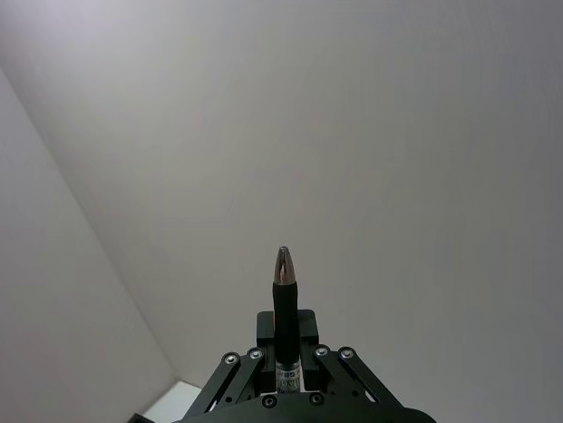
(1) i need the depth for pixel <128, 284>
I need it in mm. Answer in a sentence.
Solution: Pixel <128, 284> has a depth from the camera of 852 millimetres.
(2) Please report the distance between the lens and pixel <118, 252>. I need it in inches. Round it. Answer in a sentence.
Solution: Measured from the camera, pixel <118, 252> is 31 inches away.
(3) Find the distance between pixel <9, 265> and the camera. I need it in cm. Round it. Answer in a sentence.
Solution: Pixel <9, 265> appears at a camera distance of 68 centimetres.
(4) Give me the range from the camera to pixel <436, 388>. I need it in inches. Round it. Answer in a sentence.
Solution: Seen from the camera, pixel <436, 388> lies at a depth of 15 inches.
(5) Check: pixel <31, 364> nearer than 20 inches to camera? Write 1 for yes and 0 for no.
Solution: 0
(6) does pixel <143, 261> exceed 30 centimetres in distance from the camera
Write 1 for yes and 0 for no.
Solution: 1
